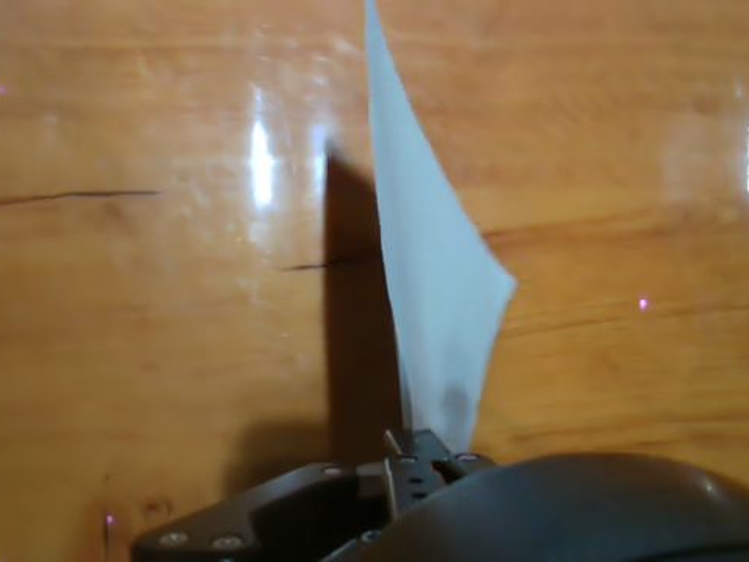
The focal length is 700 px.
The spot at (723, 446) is 0.0 cm above the table.
